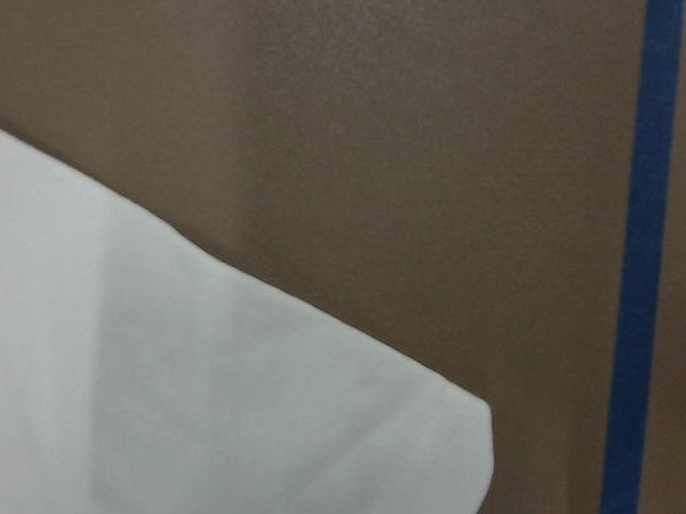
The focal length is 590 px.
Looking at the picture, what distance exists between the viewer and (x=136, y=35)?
0.153 meters

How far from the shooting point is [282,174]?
154 mm

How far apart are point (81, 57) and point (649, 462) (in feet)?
0.596

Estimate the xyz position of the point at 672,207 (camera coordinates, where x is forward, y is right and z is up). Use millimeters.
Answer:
(153, 86, 13)

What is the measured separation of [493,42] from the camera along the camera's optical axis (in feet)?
0.500

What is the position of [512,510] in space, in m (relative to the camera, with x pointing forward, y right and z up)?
(0.156, 0.044, -0.066)

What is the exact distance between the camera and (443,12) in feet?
0.499

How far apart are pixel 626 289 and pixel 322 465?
9.1 cm

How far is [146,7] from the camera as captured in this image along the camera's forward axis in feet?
0.500

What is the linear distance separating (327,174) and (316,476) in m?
0.078

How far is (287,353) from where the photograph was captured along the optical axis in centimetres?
15.4

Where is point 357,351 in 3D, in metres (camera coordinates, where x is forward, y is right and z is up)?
(0.153, 0.004, -0.024)

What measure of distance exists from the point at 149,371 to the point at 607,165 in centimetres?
13.0

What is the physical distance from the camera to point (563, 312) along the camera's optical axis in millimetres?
154

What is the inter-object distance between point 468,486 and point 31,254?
126 millimetres

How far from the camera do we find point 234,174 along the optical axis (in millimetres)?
154

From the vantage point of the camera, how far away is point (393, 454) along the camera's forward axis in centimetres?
15.3

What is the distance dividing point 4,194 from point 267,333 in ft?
0.251
